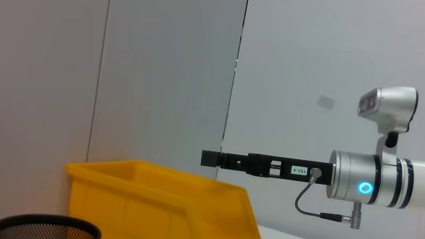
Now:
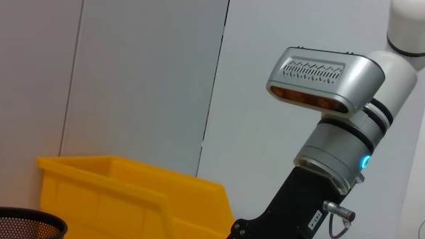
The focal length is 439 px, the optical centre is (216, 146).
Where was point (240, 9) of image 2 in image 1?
[258, 12]
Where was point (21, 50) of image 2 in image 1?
[50, 61]
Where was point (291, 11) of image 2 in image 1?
[309, 13]
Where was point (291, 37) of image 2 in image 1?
[309, 39]
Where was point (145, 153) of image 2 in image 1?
[167, 157]
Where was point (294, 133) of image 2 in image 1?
[313, 135]
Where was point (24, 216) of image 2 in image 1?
[59, 223]
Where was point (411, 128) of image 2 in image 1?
out of view
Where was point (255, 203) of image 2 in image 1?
[275, 204]
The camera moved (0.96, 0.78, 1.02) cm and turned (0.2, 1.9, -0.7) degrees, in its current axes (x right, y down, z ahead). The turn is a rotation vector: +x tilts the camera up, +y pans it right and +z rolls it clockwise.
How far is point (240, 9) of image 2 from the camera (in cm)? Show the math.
Match in image 1: (258, 12)
Lens distortion: small
Without the rotation = (258, 12) rotated by (-0.2, -1.9, 0.7) degrees = (245, 14)
Disparity in x = 245 - 240 = 5 px, too small to triangulate
Estimated depth: about 87.2 cm
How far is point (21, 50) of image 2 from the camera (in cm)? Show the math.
Match in image 1: (50, 61)
Lens distortion: small
Without the rotation = (50, 61) rotated by (-0.2, -1.9, 0.7) degrees = (34, 59)
Disparity in x = 34 - 21 = 13 px
Pixels from centre = 34 - 216 = -182 px
Depth = (focal length * move right - pixels from centre * move ahead) / disparity = (439 * 0.96 - (-182) * 1.02) / 13 = (421.44 - (-185.64)) / 13 = 607.08 / 13 = 46.7 cm
